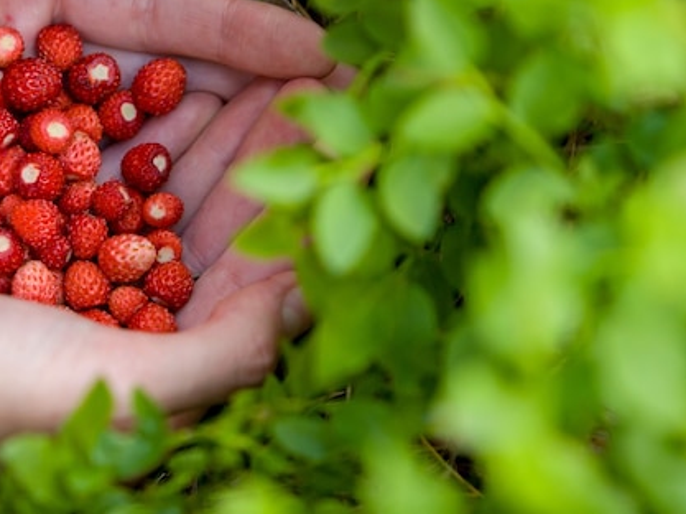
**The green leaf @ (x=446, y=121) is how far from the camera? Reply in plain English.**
By my estimate, the green leaf @ (x=446, y=121) is 17.7 in from the camera.

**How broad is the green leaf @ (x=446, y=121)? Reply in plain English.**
The green leaf @ (x=446, y=121) is approximately 0.6 in in width.

